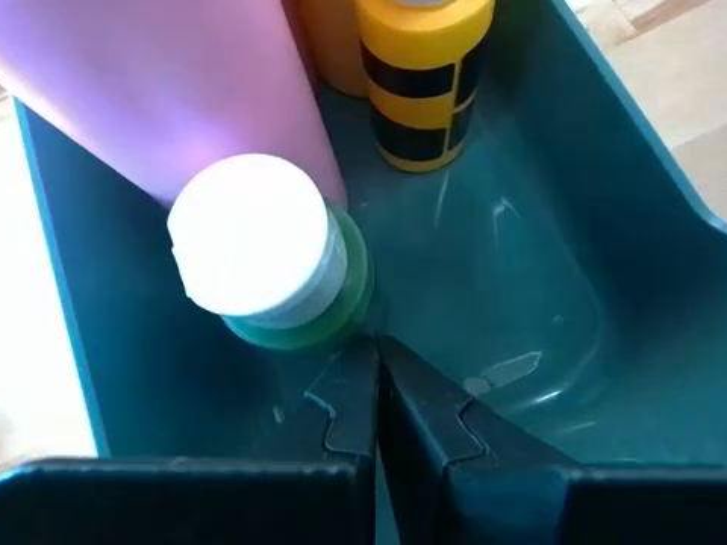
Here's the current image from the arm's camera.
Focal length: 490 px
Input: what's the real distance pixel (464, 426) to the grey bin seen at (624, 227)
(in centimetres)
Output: Close to 10.4 centimetres.
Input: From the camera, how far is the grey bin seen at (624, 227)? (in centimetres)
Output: I'd estimate 14.4 centimetres.
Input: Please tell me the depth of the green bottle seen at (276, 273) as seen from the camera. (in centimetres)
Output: It's 7.4 centimetres away.
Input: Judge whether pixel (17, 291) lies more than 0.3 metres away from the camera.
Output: Nope.
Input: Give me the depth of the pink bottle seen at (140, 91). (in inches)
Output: About 2.8 inches from the camera.
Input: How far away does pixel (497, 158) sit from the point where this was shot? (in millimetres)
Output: About 180 millimetres.
